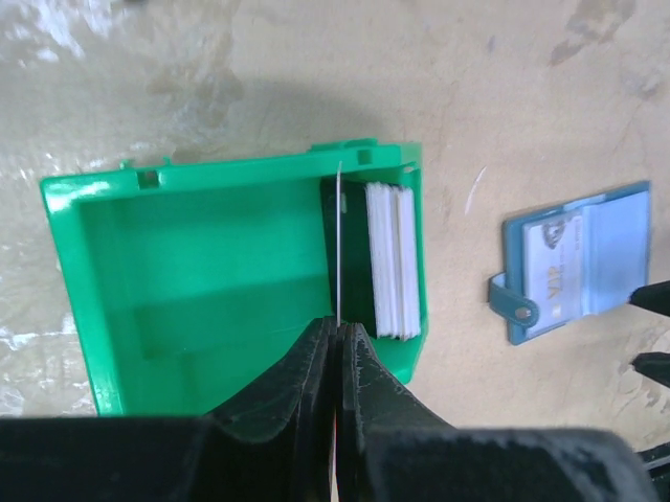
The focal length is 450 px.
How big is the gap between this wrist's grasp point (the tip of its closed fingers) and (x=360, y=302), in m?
0.110

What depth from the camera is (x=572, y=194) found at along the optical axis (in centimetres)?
34.5

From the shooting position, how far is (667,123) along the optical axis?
365mm

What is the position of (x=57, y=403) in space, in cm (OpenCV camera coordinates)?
(-15.2, 8.4, 25.4)

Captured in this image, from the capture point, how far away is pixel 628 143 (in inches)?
13.94

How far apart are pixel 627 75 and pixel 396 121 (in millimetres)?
208

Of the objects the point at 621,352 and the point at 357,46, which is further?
the point at 621,352

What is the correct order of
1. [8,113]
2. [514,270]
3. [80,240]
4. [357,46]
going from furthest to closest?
[514,270] > [357,46] > [8,113] > [80,240]

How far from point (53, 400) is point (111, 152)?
0.456ft

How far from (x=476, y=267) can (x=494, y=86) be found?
12.8 cm

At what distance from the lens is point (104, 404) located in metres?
0.185

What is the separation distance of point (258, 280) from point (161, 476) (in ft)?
0.809

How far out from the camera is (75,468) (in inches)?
1.24

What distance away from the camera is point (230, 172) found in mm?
174

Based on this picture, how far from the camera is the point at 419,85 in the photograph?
286 mm

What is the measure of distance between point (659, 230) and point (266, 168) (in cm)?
38.2

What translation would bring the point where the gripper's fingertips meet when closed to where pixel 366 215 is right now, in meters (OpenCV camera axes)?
(0.015, -0.044, 0.086)

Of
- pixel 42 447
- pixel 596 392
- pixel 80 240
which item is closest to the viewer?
pixel 42 447

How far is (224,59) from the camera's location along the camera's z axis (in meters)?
0.247

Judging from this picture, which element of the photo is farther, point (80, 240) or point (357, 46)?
point (357, 46)

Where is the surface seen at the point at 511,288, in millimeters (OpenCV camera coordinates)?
(134, 28, 333)

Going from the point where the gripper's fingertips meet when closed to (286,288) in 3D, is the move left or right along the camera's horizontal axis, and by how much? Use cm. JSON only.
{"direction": "left", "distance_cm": 3.1}

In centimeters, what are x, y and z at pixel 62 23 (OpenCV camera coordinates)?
(-12.9, -10.8, 22.1)

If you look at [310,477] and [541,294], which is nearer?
[310,477]

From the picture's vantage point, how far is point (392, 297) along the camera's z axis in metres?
0.242

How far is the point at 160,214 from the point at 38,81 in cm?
8.2

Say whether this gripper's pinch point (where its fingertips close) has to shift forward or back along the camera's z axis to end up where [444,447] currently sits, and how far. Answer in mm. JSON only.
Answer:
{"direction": "back", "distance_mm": 117}
